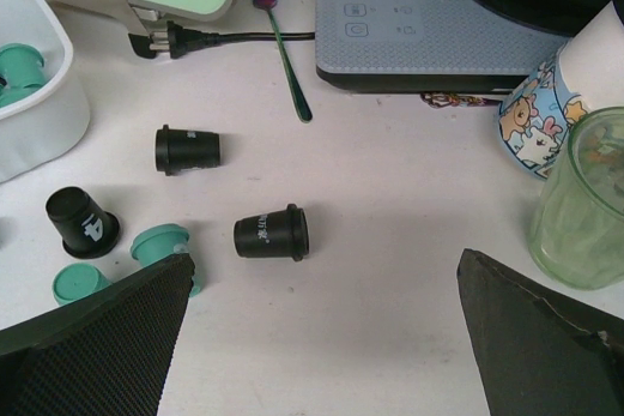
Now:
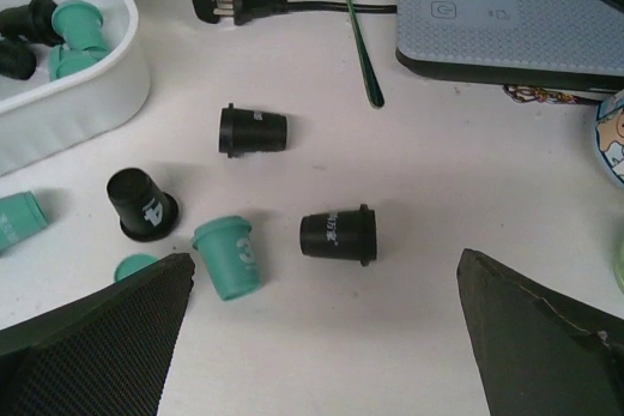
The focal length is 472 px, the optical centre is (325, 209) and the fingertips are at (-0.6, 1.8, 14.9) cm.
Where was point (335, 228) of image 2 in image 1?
[265, 227]
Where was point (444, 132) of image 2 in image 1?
[369, 138]
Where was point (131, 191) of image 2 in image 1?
[69, 207]
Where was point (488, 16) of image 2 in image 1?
[396, 32]
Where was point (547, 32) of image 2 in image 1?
[449, 43]
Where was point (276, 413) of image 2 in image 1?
[219, 405]
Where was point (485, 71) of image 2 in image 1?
[397, 79]
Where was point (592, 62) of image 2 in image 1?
[489, 65]
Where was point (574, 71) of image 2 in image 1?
[475, 73]
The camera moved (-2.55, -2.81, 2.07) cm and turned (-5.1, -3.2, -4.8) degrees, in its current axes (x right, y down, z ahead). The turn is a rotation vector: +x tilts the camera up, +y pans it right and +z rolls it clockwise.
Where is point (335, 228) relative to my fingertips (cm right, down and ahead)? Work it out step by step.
In image 1: (265, 227)
Lens distortion: small
With the camera's turn undone = (265, 227) rotated by (5.1, 3.2, 4.8) degrees = (292, 181)
Parallax in y = 181 - 228 = -47 px
Pixels from centre = 181 - 209 = -28 px
Depth = (focal length · move down - pixels from centre · move ahead) / parallax = (472 · (-2.81) - (-28) · 2.07) / (-47) = (-1326.32 - (-57.96)) / (-47) = -1268.36 / (-47) = 27.0 cm
Right of the camera = (x - centre x) · depth / focal length = (335 - 325) · 27.0 / 472 = 0.6 cm
Down from the camera = (y - centre y) · depth / focal length = (228 - 209) · 27.0 / 472 = 1.1 cm
Offset = (right, down, depth) - fingertips = (0.6, 1.1, 27.0) - (-0.6, 1.8, 14.9) = (1.2, -0.7, 12.1) cm
Between the fingers? no
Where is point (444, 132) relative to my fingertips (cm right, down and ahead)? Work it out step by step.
In image 1: (369, 138)
Lens distortion: small
With the camera's turn undone = (369, 138) rotated by (5.1, 3.2, 4.8) degrees = (404, 99)
Parallax in x = 404 - 444 = -40 px
Pixels from centre = 404 - 325 = 79 px
Depth = (focal length · move right - pixels from centre · move ahead) / parallax = (472 · (-2.55) - 79 · 2.07) / (-40) = (-1203.6 - 163.53) / (-40) = -1367.13 / (-40) = 34.2 cm
Right of the camera = (x - centre x) · depth / focal length = (444 - 325) · 34.2 / 472 = 8.6 cm
Down from the camera = (y - centre y) · depth / focal length = (132 - 209) · 34.2 / 472 = -5.6 cm
Offset = (right, down, depth) - fingertips = (8.6, -5.6, 34.2) - (-0.6, 1.8, 14.9) = (9.2, -7.4, 19.3) cm
Between the fingers? no
